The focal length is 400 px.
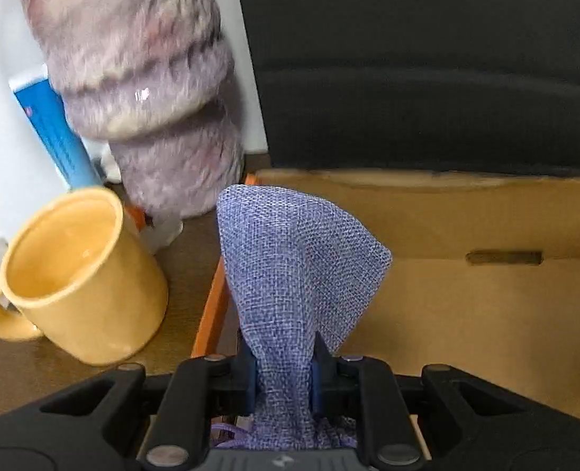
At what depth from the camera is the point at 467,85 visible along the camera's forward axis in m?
0.183

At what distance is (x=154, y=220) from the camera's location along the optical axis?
1.014 ft

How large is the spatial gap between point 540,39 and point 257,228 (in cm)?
17.1

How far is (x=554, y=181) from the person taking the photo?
19.0 centimetres

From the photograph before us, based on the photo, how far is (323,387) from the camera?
9.7 cm

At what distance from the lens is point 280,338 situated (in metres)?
0.126

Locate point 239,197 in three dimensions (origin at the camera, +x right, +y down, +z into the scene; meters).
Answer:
(-0.021, -0.016, 0.164)

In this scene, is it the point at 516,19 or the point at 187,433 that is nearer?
the point at 187,433

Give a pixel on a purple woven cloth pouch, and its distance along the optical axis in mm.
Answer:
(296, 268), 145 mm

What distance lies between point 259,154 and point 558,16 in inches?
10.97

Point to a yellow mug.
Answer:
(76,274)

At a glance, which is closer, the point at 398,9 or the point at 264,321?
the point at 264,321

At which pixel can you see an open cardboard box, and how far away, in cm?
(500,311), 21.7 cm

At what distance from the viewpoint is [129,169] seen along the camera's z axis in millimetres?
286

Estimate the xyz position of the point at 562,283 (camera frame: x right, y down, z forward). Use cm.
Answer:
(18.5, 3.2, 22.1)

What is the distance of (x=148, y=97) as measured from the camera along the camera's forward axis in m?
0.223

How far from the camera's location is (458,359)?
20.4cm

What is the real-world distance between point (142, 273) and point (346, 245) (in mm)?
130

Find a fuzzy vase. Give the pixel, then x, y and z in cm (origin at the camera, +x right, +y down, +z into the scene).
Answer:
[140,62], at (-8.7, -10.2, 20.5)

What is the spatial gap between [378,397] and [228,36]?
29.7 cm

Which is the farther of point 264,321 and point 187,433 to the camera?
point 264,321
